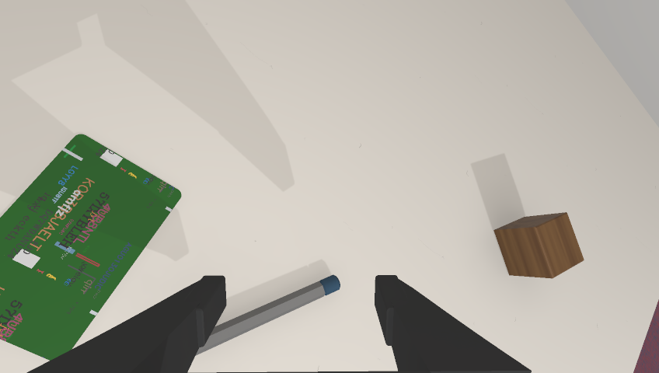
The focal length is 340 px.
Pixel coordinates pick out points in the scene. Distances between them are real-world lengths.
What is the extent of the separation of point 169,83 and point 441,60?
187mm

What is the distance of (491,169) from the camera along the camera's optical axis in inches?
9.84

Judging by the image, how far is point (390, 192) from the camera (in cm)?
21.5

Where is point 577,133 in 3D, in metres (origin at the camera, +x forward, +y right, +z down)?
(0.294, 0.214, -0.046)

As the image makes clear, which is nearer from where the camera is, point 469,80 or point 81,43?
point 81,43

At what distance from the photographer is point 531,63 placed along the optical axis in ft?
0.945

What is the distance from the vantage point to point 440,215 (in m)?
0.226

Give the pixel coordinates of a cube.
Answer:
(539, 245)

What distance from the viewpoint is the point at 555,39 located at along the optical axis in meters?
0.307

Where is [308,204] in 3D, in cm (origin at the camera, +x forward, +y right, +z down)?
(19.4, -1.2, 1.0)

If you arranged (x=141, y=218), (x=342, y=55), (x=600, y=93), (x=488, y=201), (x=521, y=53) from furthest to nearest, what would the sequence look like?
(x=600, y=93) > (x=521, y=53) > (x=488, y=201) > (x=342, y=55) > (x=141, y=218)

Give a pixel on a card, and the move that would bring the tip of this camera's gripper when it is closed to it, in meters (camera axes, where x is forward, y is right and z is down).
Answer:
(74,243), offset (-0.001, -0.100, -0.021)

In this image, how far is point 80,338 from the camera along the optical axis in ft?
0.478

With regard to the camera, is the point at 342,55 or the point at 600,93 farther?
the point at 600,93

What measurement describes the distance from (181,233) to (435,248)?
5.98 inches

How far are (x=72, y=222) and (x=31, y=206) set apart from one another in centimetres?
1.7

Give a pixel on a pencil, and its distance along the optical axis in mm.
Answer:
[270,311], 168 mm

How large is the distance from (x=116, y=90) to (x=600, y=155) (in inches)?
14.55

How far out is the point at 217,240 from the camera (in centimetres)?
17.3

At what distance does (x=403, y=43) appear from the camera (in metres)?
0.241
